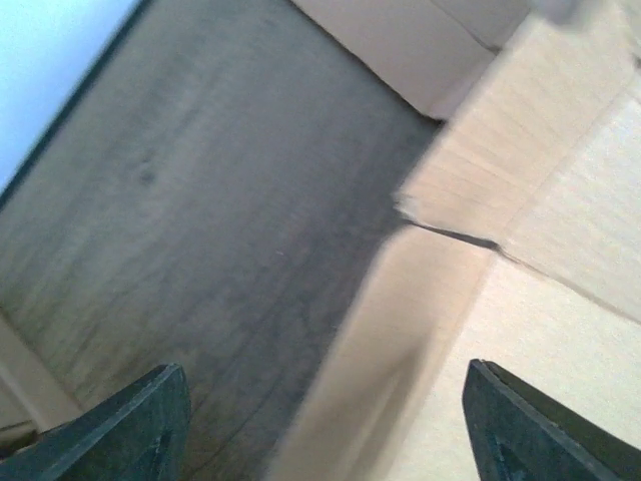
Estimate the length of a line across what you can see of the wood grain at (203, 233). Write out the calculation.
Actual size ≈ 31.1 cm
Edges: (86, 407), (333, 42)
Size in pixels = √((333 − 86)² + (407 − 42)²) = 441 px
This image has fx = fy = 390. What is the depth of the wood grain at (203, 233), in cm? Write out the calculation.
Depth = focal length × actual size / size in pixels = 390 × 31.1 / 441 = 27.5 cm
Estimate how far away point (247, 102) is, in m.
0.281
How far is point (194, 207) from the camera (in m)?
0.278
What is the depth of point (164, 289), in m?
0.274
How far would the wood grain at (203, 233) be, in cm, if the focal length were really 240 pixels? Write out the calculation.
Depth = focal length × actual size / size in pixels = 240 × 31.1 / 441 = 16.9 cm
